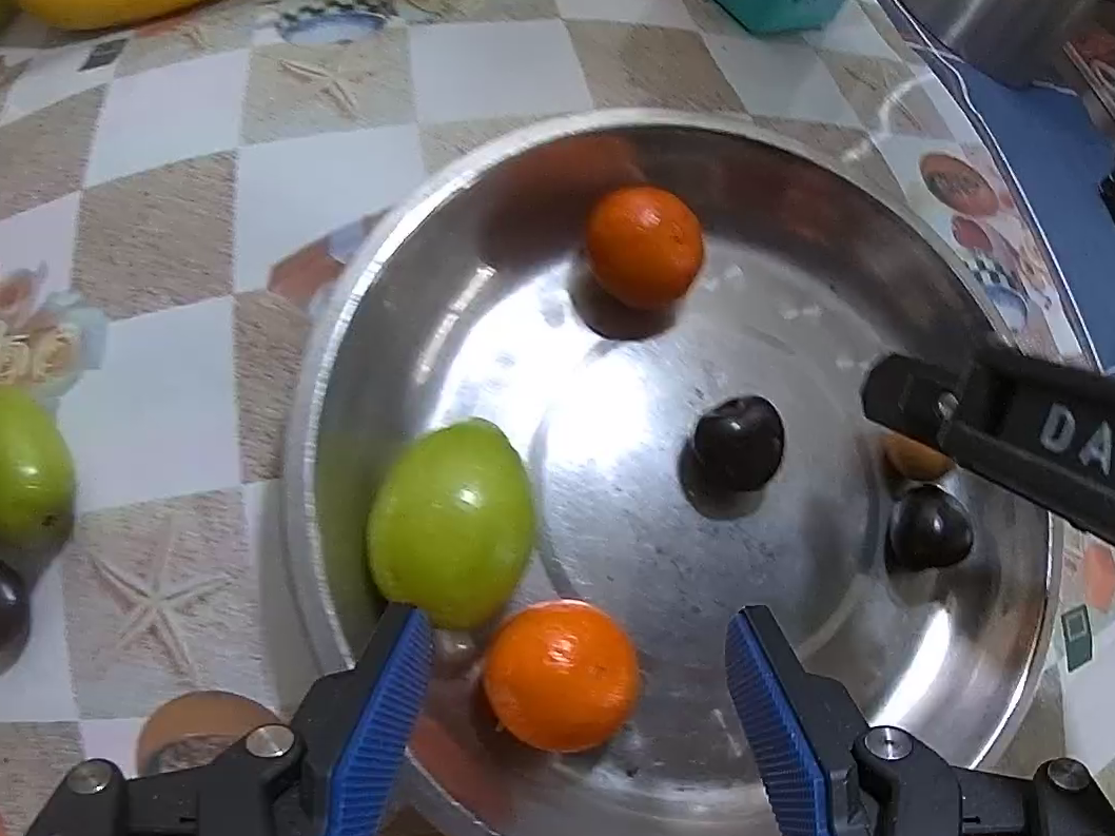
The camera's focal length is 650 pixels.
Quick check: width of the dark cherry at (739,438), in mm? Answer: 26 millimeters
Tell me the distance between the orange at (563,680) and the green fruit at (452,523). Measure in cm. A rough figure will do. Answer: 4 centimeters
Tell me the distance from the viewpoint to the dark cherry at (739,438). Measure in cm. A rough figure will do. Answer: 17 centimeters
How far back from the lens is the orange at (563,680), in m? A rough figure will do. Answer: 0.13 meters
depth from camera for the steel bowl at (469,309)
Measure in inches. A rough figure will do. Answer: 7 inches
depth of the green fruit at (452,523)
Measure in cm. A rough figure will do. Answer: 14 centimeters
